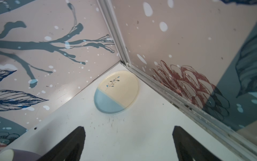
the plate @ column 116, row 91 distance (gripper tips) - 11.8 inches.
